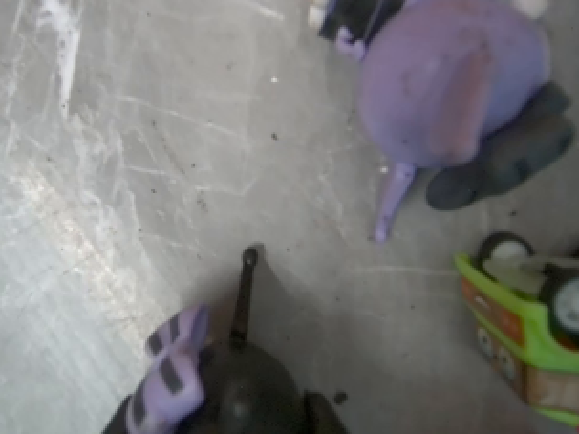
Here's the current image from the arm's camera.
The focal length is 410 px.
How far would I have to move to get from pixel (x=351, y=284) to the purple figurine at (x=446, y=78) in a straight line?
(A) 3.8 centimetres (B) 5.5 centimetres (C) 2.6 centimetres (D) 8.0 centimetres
B
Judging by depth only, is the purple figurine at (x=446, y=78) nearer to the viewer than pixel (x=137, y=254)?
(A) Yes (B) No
A
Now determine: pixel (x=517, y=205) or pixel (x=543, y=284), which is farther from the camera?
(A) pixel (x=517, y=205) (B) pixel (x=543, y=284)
A
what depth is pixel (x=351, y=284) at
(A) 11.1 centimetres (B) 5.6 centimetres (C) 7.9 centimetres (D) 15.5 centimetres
A
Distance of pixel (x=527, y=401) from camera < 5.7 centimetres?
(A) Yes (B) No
B
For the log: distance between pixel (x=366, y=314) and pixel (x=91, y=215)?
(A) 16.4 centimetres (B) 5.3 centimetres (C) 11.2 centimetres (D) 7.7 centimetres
D
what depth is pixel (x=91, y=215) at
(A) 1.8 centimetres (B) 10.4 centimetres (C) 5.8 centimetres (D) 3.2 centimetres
B
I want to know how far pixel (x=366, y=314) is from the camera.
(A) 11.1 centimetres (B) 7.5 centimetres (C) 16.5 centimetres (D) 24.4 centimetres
A
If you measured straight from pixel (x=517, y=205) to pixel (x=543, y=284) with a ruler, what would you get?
3.1 centimetres
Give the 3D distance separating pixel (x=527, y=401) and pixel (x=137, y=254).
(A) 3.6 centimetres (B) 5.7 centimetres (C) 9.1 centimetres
C
